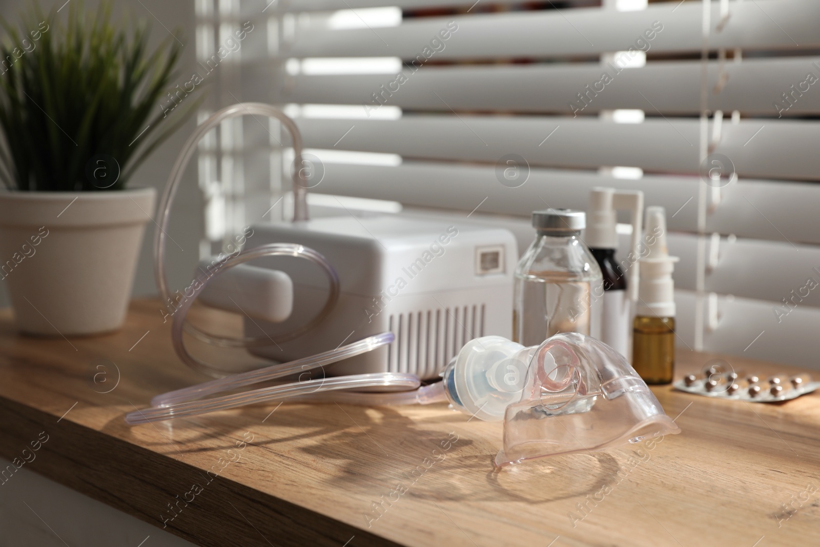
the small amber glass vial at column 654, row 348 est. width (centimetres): 2.7
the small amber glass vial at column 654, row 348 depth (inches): 31.8
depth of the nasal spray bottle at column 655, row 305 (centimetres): 79.7
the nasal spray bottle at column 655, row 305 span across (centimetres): 2.3
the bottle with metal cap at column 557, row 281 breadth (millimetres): 53
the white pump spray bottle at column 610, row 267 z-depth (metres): 0.805
